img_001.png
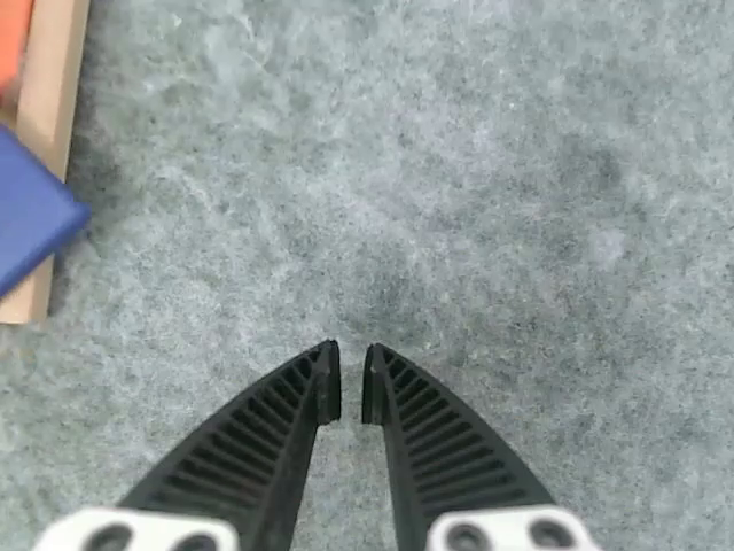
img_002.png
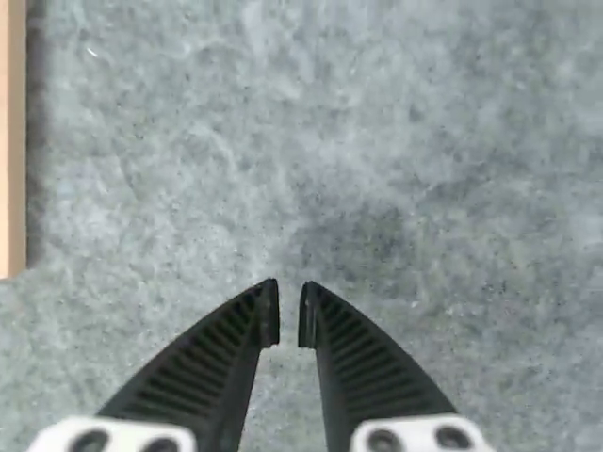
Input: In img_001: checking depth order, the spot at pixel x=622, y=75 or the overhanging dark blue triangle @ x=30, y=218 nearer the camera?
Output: overhanging dark blue triangle @ x=30, y=218
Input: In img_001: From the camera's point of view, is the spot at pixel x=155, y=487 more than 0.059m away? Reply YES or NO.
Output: YES
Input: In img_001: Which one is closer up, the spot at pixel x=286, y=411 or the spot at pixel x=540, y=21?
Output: spot at pixel x=286, y=411
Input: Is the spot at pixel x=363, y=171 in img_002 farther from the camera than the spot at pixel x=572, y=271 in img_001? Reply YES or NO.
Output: NO
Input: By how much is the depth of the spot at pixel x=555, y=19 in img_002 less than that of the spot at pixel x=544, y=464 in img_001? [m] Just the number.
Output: 0.021
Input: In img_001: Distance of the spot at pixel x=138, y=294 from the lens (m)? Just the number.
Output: 0.145
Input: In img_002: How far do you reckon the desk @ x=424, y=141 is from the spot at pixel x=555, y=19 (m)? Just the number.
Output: 0.058
